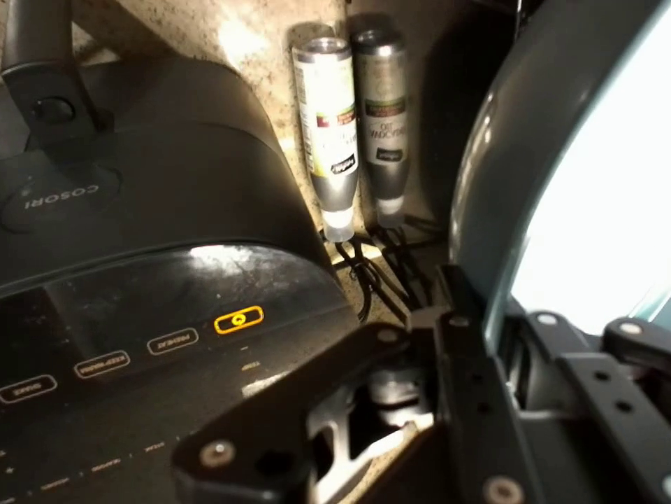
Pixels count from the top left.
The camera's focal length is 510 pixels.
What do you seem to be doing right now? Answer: I seem to be holding or moving a smooth, pale dish-like object on a kitchen counter.
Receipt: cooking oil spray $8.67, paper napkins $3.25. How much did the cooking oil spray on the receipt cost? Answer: $8.67
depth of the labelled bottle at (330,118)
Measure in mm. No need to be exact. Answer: 480 millimeters
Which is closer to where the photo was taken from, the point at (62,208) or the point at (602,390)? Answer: The point at (602,390)
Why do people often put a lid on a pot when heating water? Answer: A lid traps heat and steam, so the water boils faster and uses less energy.
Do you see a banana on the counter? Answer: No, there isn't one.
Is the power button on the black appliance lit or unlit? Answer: Lit, in orange
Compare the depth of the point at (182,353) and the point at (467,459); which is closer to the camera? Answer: The point at (467,459)
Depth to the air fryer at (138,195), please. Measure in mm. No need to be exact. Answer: 272 millimeters
